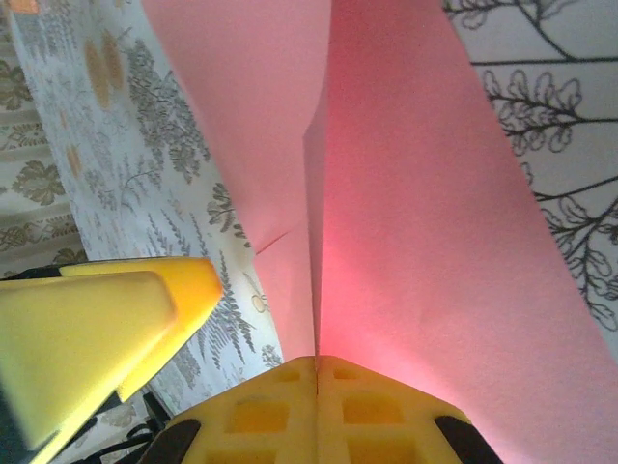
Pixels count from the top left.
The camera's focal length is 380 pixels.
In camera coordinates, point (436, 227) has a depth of 7.5 cm.
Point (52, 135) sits 45.6 cm from the camera.
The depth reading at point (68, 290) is 8.7 cm.
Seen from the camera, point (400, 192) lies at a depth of 7.9 cm.
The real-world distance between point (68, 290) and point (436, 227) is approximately 8.4 cm.
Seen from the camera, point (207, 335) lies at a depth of 22.3 cm.
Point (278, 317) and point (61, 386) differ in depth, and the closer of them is point (61, 386).
